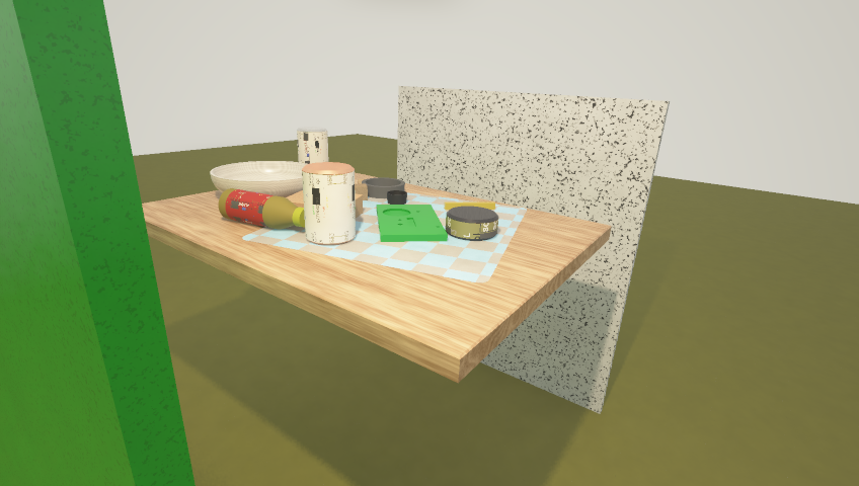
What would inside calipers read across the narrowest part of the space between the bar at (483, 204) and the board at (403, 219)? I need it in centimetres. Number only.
2.8
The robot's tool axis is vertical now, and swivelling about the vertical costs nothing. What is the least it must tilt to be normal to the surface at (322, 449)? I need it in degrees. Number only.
0
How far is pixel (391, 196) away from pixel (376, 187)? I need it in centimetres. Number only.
5.7
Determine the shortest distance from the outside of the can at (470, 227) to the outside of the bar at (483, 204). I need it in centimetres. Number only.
9.3
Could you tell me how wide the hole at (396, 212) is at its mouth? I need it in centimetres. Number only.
5.0
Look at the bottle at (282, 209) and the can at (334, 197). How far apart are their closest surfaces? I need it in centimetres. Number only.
0.7
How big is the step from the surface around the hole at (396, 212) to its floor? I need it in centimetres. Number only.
0.4
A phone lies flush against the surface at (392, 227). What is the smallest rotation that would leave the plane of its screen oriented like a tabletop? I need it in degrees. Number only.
0
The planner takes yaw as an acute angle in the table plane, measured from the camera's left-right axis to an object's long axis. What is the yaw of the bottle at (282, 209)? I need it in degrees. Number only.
24
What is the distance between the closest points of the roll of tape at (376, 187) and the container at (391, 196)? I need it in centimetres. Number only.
1.4
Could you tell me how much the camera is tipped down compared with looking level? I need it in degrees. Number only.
20
